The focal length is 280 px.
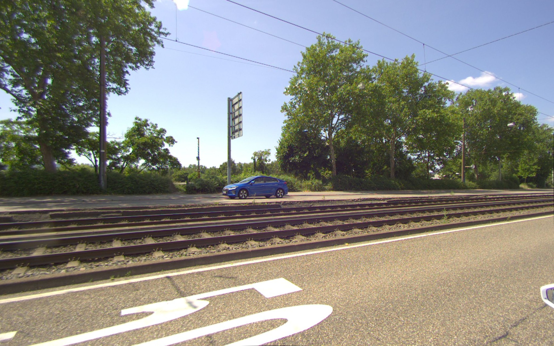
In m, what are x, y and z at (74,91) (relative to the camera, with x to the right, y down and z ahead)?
(-11.10, -4.35, 15.41)

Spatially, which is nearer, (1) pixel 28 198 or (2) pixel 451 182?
(1) pixel 28 198

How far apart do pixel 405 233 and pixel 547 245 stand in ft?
9.39

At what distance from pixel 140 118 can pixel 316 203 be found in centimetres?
2244

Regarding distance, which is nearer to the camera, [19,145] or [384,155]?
[19,145]

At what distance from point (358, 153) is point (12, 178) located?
32.3 meters

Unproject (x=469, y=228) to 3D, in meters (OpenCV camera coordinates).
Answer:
(5.52, 1.49, 8.25)

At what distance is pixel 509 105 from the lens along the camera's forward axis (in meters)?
47.9

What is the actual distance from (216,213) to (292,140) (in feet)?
72.0

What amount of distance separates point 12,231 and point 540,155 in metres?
87.2

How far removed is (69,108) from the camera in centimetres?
1842

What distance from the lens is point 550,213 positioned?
39.5 feet

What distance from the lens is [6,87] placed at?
59.4 feet

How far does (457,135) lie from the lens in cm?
4033

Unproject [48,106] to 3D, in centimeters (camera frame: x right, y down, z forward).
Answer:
(-1395, -397, 1714)

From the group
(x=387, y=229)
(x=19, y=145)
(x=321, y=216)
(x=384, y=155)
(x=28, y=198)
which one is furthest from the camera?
(x=384, y=155)

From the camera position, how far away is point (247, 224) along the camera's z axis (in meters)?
8.23

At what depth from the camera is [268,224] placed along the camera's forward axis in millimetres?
8503

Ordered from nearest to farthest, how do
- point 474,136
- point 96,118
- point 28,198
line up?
point 28,198 → point 96,118 → point 474,136

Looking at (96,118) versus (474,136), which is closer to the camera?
(96,118)

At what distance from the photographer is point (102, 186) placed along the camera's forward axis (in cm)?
1944

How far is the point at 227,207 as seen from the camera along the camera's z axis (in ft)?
38.9

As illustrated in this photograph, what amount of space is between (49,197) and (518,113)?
60.9 meters
